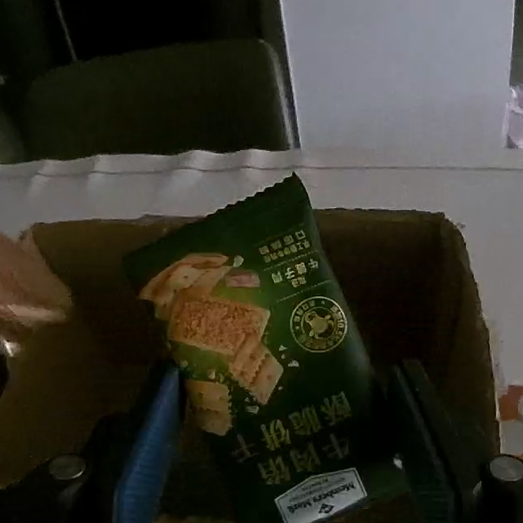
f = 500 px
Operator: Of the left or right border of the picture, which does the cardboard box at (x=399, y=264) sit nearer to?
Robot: Right
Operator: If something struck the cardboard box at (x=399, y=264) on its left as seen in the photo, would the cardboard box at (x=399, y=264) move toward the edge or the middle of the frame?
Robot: The edge
